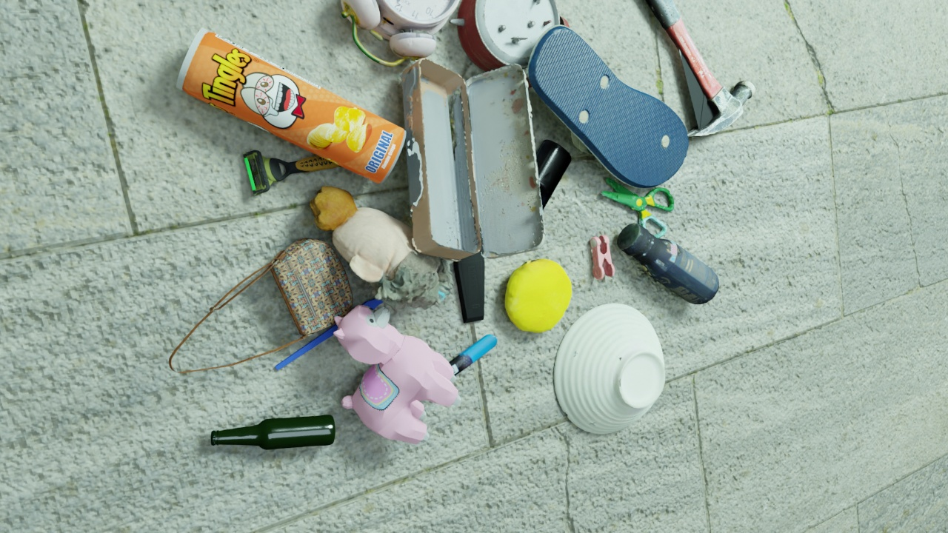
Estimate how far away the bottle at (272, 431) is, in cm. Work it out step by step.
Edges: (210, 438), (335, 430)
Real size ≈ 13.0 cm
Size in pixels = √((335 − 210)² + (438 − 430)²) = 125 px
Focal length ≈ 680 px
Depth = focal length × real size / size in pixels = 680 × 13.0 / 125 = 70.7 cm
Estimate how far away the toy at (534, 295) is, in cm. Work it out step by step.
Edges: (538, 259), (538, 333)
Real size ≈ 9.1 cm
Size in pixels = 333 − 259 = 74 px
Depth = focal length × real size / size in pixels = 680 × 9.1 / 74 = 83.6 cm
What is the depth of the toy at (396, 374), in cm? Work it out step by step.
Edges: (338, 316), (445, 406)
Real size ≈ 14.9 cm
Size in pixels = √((445 − 338)² + (406 − 316)²) = 140 px
Depth = focal length × real size / size in pixels = 680 × 14.9 / 140 = 72.4 cm
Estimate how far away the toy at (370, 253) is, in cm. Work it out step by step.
Edges: (317, 193), (438, 302)
Real size ≈ 17.1 cm
Size in pixels = √((438 − 317)² + (302 − 193)²) = 163 px
Depth = focal length × real size / size in pixels = 680 × 17.1 / 163 = 71.3 cm
